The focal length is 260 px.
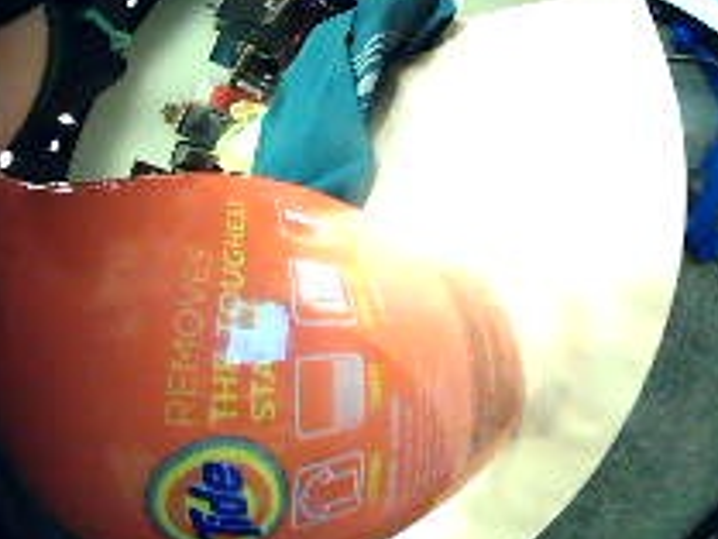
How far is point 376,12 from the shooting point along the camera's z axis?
5.67 inches

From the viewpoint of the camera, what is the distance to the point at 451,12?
138 mm

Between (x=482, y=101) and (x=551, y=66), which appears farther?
(x=482, y=101)

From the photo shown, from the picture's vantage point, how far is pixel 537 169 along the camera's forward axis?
4.18 inches

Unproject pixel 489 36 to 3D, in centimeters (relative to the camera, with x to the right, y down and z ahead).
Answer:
(9.9, -17.3, 13.1)

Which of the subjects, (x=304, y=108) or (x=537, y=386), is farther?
(x=304, y=108)

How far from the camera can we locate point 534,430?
0.292ft

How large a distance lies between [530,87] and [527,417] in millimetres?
174

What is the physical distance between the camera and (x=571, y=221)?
9.1cm

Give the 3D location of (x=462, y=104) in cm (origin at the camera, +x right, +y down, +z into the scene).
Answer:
(7.2, -11.3, 15.0)

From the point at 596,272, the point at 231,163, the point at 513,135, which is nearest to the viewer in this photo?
the point at 596,272

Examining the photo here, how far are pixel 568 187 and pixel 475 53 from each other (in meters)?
0.14

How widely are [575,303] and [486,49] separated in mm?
182

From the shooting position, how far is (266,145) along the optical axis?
0.915 ft

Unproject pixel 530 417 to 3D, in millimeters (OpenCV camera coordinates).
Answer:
(74, 67, 92)

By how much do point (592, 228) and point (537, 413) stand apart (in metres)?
0.08

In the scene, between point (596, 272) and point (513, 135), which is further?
point (513, 135)

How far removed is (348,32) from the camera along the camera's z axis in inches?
7.04

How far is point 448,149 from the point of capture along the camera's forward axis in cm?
15.6

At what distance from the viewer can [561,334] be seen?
0.294 ft

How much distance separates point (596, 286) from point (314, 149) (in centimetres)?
23.1

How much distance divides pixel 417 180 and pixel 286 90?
0.682 ft

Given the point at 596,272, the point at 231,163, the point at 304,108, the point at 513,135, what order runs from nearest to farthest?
the point at 596,272, the point at 513,135, the point at 304,108, the point at 231,163
